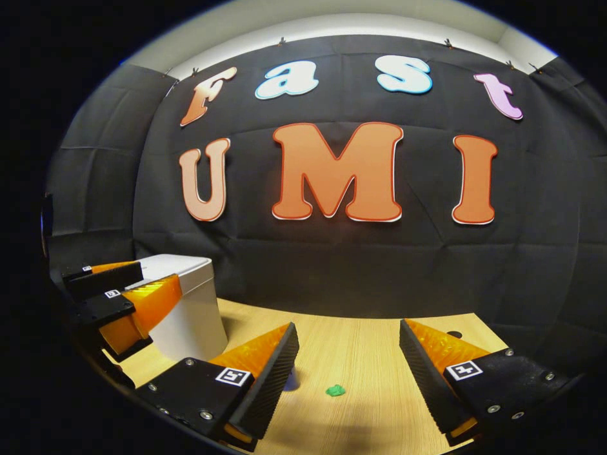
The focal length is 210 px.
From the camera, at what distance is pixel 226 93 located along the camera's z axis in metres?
0.620

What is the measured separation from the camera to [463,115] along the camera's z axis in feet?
1.362

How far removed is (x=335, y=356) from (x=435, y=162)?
2.239 feet

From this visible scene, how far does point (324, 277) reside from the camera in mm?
626

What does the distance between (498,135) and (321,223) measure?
27.97 inches

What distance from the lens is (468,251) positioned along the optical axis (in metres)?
0.484

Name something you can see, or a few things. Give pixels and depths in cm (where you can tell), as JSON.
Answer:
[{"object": "desktop", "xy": [366, 356], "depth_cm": 42.9}, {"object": "green crumpled paper", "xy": [335, 390]}, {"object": "closed garbage bin", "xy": [195, 311], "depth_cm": 38.8}]

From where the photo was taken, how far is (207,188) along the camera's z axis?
0.679 meters

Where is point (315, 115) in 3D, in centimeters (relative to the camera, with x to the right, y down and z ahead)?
(2.1, -38.9, 54.4)

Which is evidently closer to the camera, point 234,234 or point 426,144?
point 426,144

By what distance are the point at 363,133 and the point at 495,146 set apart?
1.507ft

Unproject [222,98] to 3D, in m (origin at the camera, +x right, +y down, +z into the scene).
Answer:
(-0.357, -0.574, 0.625)

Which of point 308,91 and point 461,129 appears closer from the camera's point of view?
point 461,129

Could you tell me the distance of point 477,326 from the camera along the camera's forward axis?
42.9 cm

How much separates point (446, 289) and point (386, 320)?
240mm

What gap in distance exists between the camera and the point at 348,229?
0.577 meters

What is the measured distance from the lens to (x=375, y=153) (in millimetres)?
514

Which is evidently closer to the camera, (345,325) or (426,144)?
(426,144)
